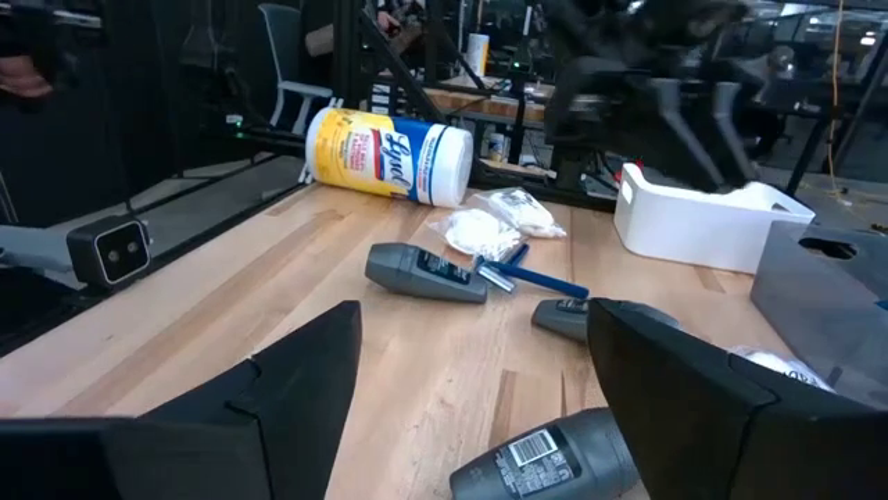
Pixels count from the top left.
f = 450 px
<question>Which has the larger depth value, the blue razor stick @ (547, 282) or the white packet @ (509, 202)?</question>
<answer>the white packet</answer>
